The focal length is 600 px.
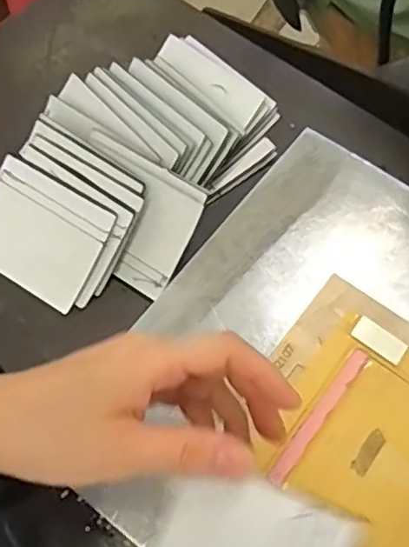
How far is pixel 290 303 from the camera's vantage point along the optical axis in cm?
42.5

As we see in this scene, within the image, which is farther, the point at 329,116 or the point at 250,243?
the point at 329,116

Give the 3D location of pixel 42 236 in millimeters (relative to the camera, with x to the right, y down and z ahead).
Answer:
(-124, -29, 462)

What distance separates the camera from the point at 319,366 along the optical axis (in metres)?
0.381

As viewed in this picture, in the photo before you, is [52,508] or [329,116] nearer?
[52,508]

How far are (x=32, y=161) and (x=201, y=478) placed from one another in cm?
30.0

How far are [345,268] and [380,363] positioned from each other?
0.086m

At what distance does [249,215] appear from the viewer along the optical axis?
456 mm

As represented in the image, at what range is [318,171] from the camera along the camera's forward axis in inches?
18.64

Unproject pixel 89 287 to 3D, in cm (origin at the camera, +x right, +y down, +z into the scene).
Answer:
(-8.6, 1.0, 45.4)

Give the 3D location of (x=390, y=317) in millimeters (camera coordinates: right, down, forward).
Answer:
(126, 30, 401)

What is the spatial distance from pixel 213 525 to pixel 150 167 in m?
0.266

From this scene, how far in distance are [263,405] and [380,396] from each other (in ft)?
0.350

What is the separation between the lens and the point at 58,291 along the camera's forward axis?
1.467ft

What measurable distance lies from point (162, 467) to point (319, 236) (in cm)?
24.1

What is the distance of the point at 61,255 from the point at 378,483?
0.884 ft

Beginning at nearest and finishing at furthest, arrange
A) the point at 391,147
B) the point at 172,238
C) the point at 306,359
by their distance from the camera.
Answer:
the point at 306,359 → the point at 172,238 → the point at 391,147

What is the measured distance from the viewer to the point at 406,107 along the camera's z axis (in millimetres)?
629

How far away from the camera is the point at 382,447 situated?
357mm

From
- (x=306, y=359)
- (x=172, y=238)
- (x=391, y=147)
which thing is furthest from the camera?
(x=391, y=147)

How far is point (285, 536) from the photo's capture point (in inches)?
10.46

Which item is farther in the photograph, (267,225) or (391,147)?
(391,147)

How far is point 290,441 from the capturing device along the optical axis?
14.15 inches
